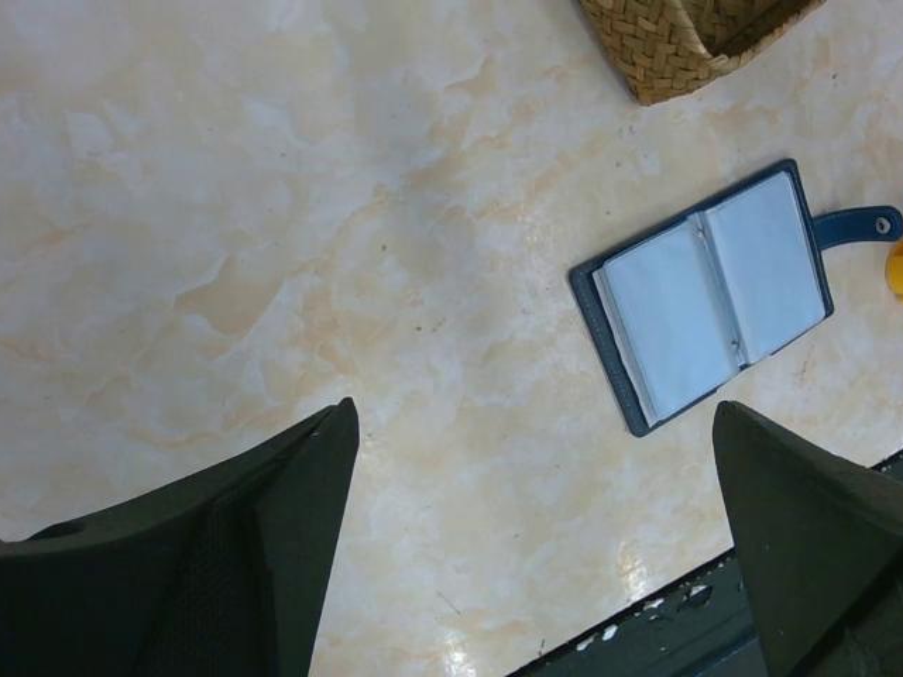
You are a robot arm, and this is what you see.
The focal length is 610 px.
How far away does the woven tray at x=679, y=43 sit from the point where this was shot?
A) 26.7 cm
B) 16.0 cm
-> A) 26.7 cm
Which way to the woven tray at x=679, y=43 from the tool tip, left or right?
A) left
B) right
-> B) right
